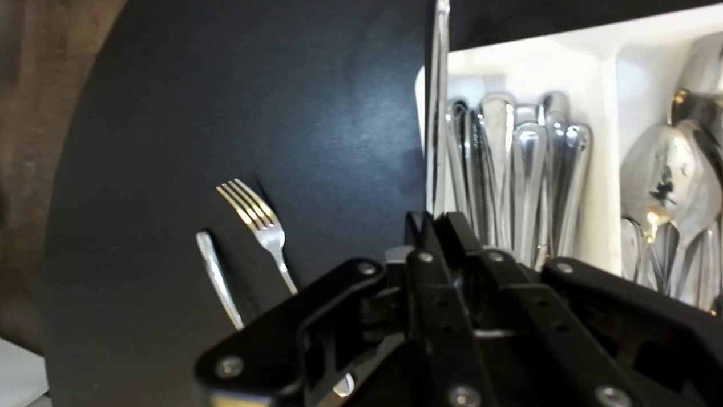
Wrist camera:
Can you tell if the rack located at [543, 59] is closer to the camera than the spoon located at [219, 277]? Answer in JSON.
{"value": true}
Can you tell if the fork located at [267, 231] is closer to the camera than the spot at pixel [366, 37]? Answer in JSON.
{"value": false}
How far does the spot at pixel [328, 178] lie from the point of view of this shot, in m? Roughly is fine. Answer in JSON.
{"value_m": 0.32}
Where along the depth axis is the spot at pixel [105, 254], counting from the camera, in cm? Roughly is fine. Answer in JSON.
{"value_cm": 38}
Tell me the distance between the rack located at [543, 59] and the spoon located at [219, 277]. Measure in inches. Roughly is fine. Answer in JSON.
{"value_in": 11}
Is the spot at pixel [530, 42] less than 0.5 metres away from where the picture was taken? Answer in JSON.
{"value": true}
